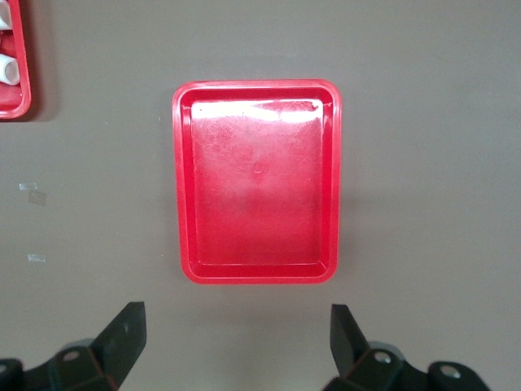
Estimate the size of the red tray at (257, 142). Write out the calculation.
Physical span ≈ 32.9 cm
Edge pixels: (256, 81), (258, 283)
Span in pixels = √((258 − 256)² + (283 − 81)²) = 202 px
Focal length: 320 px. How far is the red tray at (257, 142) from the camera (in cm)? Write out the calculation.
Depth = focal length × physical span / span in pixels = 320 × 32.9 / 202 = 52.1 cm
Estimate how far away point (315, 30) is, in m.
0.496
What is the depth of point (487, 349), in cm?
58.0
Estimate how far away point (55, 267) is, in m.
0.572
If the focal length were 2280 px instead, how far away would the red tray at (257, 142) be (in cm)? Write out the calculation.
Depth = focal length × physical span / span in pixels = 2280 × 32.9 / 202 = 371.3 cm
